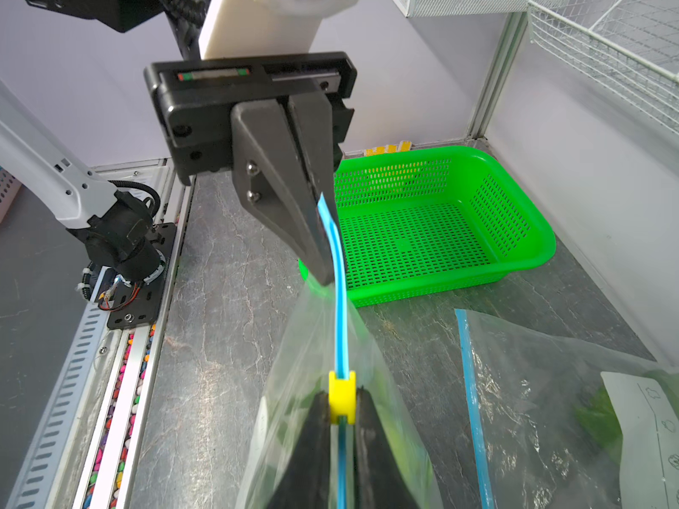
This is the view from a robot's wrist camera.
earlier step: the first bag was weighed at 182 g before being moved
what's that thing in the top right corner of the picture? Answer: a white wire rack
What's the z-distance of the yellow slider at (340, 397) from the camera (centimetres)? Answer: Approximately 9.1 cm.
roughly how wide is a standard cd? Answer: about 12 cm
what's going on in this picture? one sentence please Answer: a dark robot gripper is holding the blue zip edge of a clear plastic bag over a grey tabletop, with a basket, another bag and a second robot arm nearby.
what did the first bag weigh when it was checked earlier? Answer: 182 g
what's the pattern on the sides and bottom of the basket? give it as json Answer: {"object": "basket", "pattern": "perforated with lots of small holes"}
